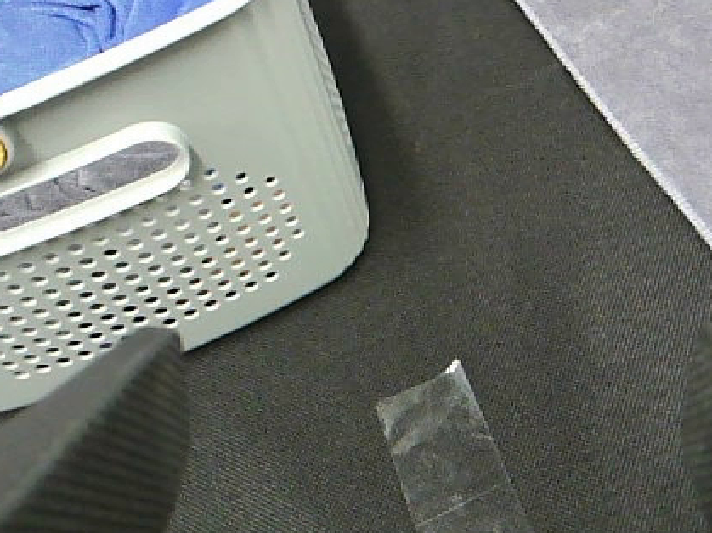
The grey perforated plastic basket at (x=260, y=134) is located 237 mm from the end effector's fingertips.
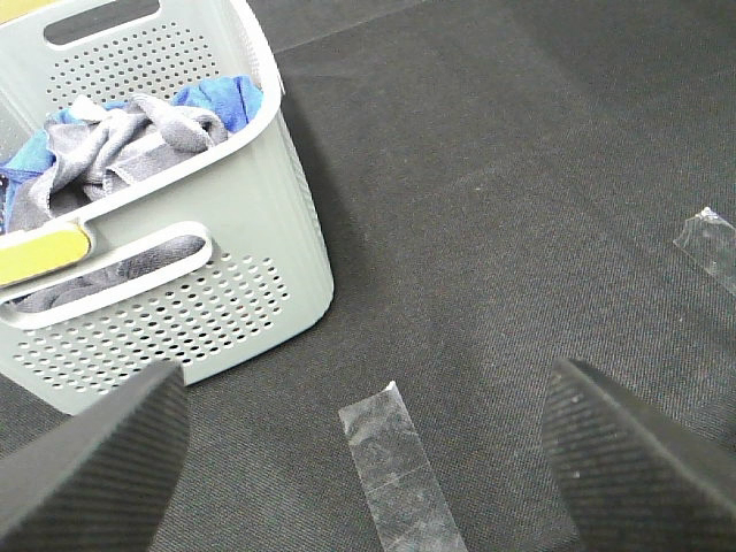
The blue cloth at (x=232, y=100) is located 444 mm from the end effector's fingertips.
